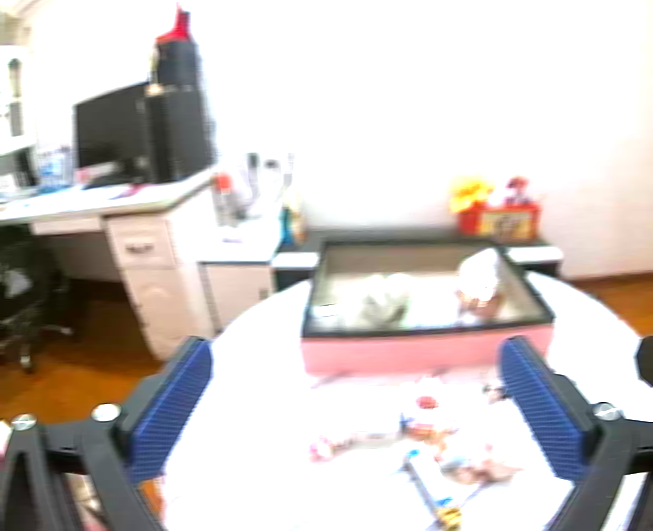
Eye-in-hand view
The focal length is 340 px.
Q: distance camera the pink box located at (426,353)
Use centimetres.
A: 32.7 cm
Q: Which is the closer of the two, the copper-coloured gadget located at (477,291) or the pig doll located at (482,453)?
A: the pig doll
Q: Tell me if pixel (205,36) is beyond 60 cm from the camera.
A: yes
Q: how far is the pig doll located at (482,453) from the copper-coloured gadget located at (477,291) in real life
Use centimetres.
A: 22.1 cm
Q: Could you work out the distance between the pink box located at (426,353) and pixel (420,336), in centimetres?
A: 2.3 cm
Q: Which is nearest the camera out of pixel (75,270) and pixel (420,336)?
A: pixel (420,336)
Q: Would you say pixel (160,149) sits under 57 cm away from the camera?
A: no
